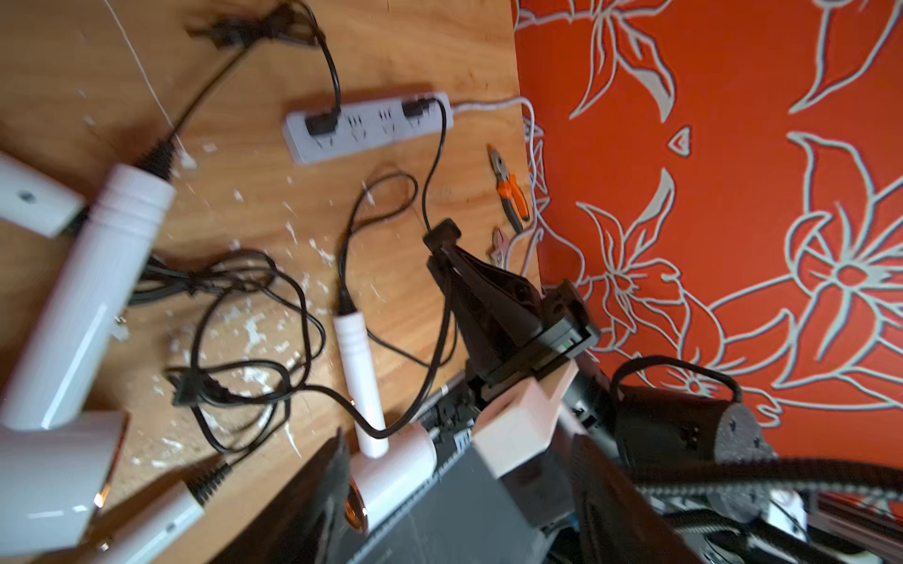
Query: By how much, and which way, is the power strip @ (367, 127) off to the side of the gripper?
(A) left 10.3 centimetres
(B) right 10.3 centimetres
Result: (A) left 10.3 centimetres
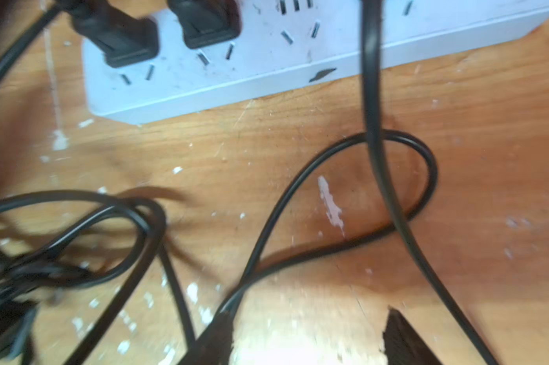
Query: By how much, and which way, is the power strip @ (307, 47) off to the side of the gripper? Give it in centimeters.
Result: left 0.2 centimetres
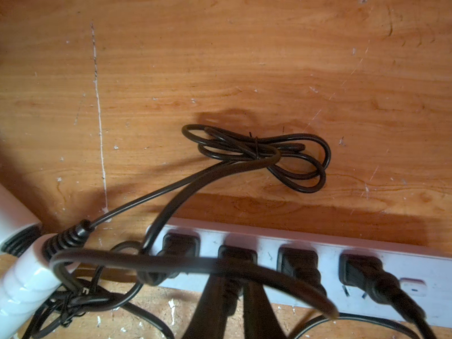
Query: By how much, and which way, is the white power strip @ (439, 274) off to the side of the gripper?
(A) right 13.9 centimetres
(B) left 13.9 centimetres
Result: (A) right 13.9 centimetres
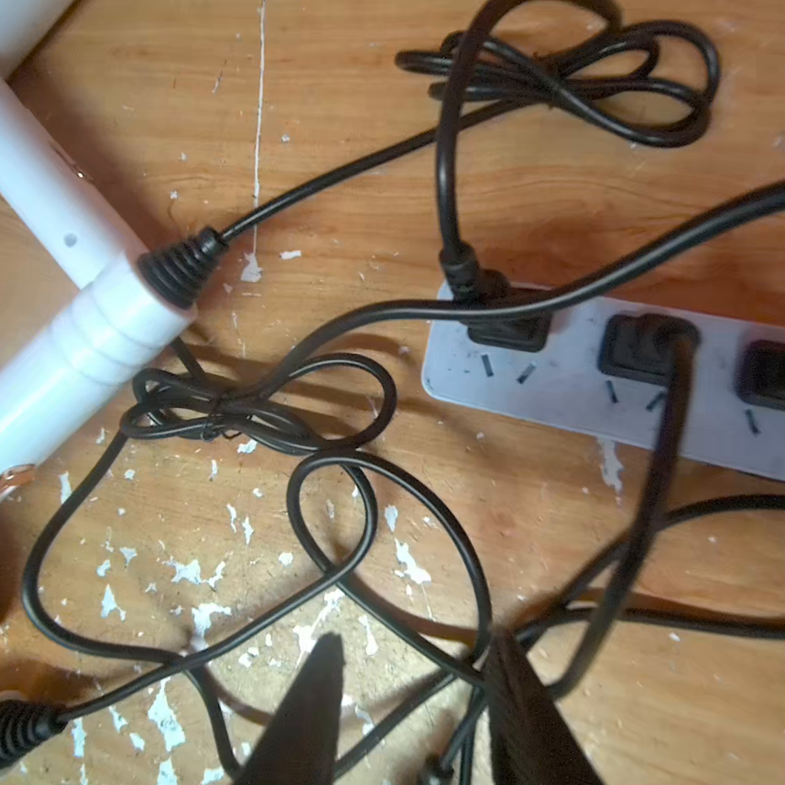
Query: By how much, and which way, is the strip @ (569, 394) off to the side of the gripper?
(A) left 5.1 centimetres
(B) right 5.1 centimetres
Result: (B) right 5.1 centimetres
